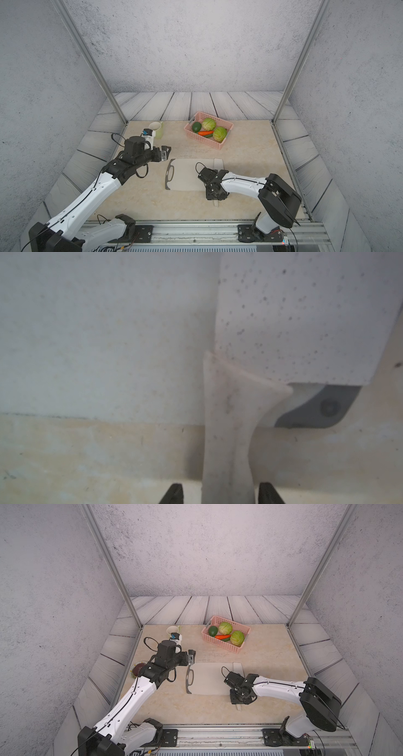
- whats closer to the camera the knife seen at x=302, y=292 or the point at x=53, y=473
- the knife seen at x=302, y=292
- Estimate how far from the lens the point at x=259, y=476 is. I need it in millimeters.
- 96 mm
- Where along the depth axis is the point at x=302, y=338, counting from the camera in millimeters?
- 65 mm
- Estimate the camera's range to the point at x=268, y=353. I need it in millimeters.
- 68 mm
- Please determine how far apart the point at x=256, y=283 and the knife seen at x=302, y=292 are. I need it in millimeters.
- 16 mm
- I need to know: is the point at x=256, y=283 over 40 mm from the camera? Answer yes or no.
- yes
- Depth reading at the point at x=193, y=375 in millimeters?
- 78 mm
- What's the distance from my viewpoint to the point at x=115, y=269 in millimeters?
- 68 mm
